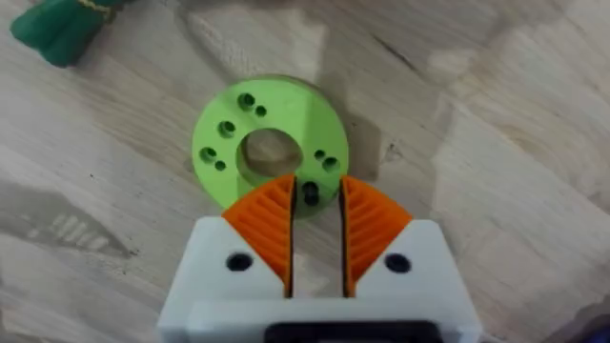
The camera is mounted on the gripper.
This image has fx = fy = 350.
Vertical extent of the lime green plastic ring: 36 mm
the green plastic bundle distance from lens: 172 mm
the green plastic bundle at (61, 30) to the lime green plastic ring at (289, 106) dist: 118 mm
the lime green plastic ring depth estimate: 174 mm
